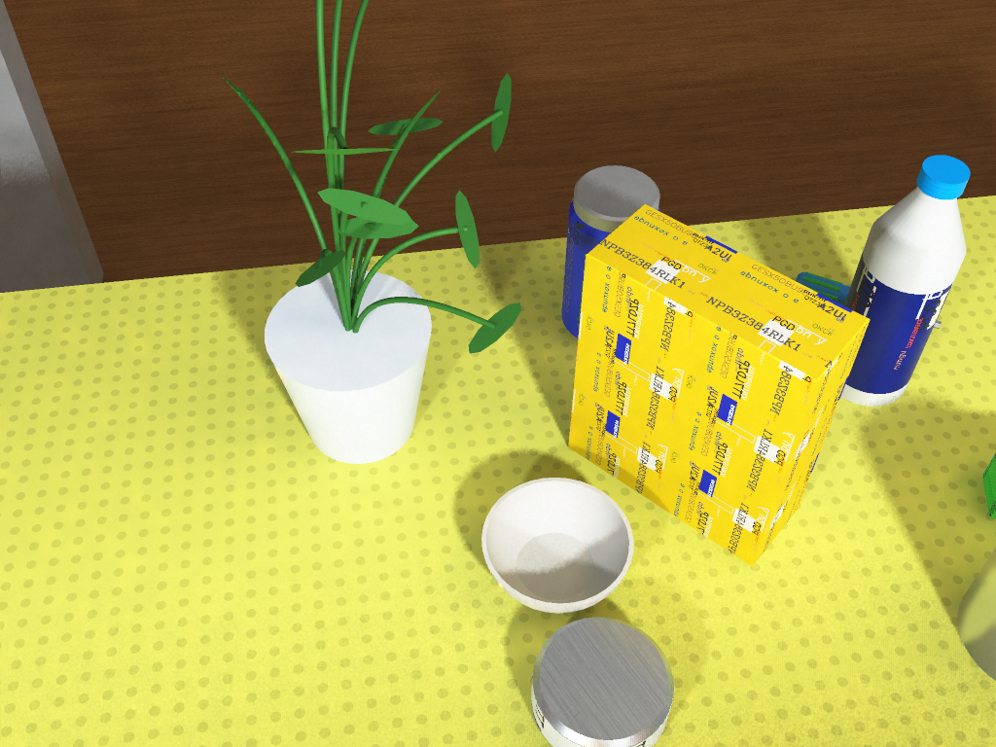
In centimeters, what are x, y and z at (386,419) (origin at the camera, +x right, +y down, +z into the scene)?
(-7.7, 3.2, 75.6)

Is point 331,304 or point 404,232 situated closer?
point 404,232

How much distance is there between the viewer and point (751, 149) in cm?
242.3

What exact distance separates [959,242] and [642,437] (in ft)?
0.817

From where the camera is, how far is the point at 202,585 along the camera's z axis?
731 mm

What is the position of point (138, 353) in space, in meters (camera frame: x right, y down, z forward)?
(-0.287, -0.016, 0.868)

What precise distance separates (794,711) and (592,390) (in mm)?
241

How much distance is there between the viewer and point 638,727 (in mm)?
632

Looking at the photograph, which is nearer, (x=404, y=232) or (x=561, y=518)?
(x=404, y=232)

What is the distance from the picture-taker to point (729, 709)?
0.676 m

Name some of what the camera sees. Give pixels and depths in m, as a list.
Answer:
- bottle (906, 281): 0.739 m
- bowl (557, 545): 0.749 m

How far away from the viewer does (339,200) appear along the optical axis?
613 millimetres

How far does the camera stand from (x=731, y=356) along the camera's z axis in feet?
2.064

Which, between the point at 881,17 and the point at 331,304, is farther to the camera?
the point at 881,17

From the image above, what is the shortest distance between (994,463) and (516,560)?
0.347 meters

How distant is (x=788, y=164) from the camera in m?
2.388

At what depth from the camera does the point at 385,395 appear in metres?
0.728

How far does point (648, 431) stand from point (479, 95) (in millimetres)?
1954
